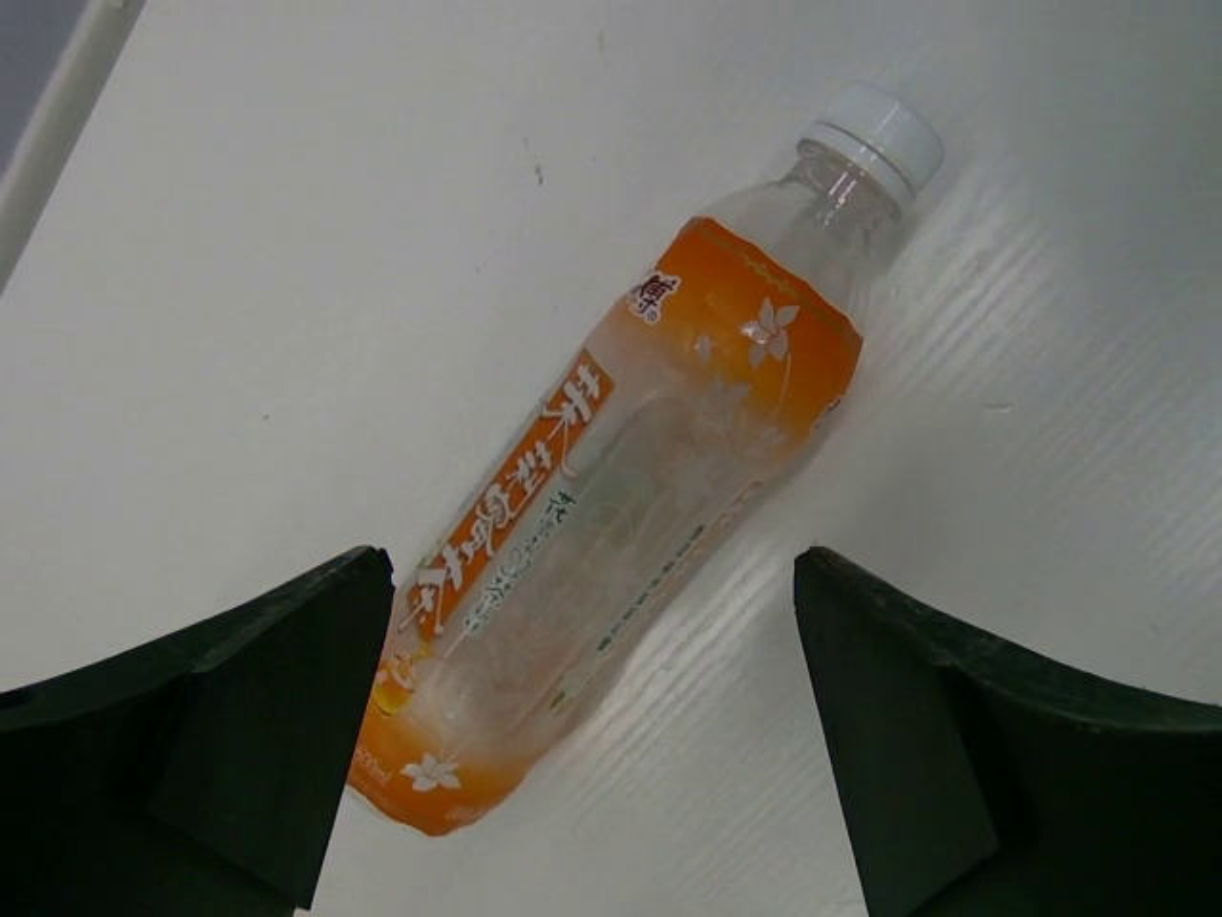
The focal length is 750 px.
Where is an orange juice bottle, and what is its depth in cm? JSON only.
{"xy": [701, 386], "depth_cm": 15.9}
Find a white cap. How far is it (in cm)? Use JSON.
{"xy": [871, 128], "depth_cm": 16.1}
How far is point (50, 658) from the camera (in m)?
0.321
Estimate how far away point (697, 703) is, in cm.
22.4
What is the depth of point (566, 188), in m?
0.233
